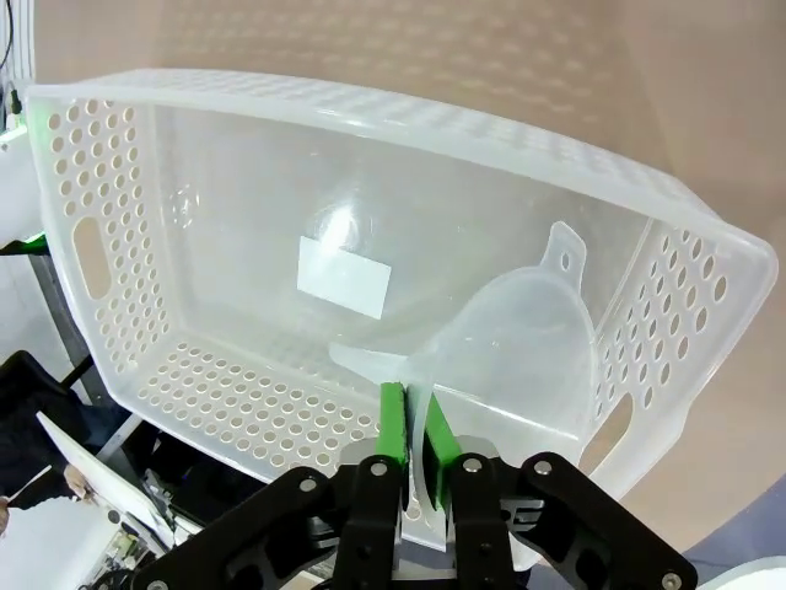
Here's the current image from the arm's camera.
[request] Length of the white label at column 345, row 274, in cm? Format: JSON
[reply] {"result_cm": 5.1}
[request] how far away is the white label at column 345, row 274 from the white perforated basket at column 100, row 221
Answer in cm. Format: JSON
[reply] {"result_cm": 13.7}
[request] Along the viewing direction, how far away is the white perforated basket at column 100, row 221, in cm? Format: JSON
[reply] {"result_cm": 19.5}
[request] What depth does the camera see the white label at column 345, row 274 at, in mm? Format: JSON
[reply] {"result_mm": 232}
